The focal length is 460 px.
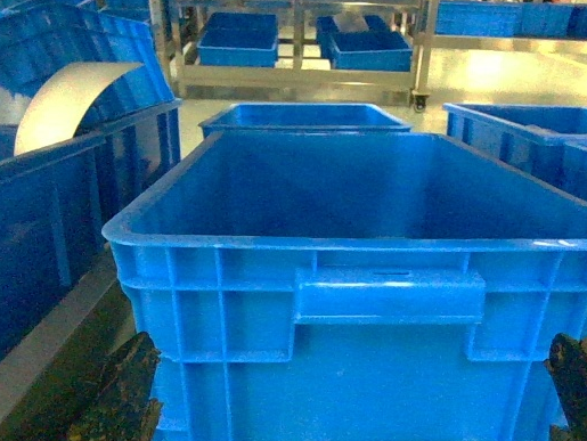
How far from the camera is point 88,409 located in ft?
0.241

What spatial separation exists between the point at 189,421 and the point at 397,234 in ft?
1.521

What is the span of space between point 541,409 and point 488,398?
0.126 feet

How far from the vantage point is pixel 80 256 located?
568mm

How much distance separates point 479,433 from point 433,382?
6.0 cm

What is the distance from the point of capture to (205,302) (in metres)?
0.260

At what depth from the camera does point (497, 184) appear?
0.445 m

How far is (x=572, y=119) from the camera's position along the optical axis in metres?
1.055

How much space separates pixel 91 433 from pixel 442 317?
205 millimetres

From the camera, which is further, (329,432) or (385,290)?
(329,432)

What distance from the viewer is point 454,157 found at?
1.851 feet

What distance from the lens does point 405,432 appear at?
0.979ft

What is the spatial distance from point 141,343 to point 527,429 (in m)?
0.296

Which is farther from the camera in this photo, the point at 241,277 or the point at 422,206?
the point at 422,206

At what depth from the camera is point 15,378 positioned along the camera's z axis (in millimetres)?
360

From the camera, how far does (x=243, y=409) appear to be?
0.950ft

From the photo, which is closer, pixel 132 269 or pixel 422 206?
pixel 132 269

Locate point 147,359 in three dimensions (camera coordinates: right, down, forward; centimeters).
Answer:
(-3.0, 2.9, 9.6)

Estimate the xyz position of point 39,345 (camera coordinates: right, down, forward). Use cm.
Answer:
(-22.0, 10.9, 40.2)

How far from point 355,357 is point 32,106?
532 millimetres

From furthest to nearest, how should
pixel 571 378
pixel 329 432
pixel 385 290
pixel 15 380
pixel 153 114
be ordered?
pixel 153 114
pixel 15 380
pixel 329 432
pixel 385 290
pixel 571 378

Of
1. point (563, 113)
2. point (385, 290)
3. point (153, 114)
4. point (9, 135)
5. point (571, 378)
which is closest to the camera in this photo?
point (571, 378)

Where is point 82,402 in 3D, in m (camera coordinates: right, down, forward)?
(-0.034, 0.029, 0.074)
